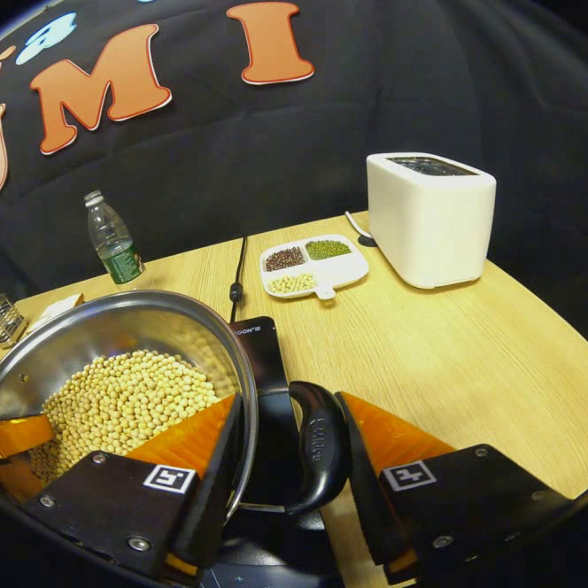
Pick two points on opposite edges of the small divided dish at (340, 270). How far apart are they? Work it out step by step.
Actual size ~ 15.4 cm
Edges: (262, 280), (365, 259)
Size in the image = sqrt((365 - 262)**2 + (280 - 259)**2) = 105 px
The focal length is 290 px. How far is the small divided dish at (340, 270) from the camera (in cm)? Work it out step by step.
Depth = focal length * actual size / size in the image = 290 * 15.4 / 105 = 42.5 cm
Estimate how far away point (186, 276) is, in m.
0.52
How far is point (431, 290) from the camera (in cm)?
33.9
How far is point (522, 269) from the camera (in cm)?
57.6
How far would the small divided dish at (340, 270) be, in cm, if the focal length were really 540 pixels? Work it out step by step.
Depth = focal length * actual size / size in the image = 540 * 15.4 / 105 = 79.2 cm
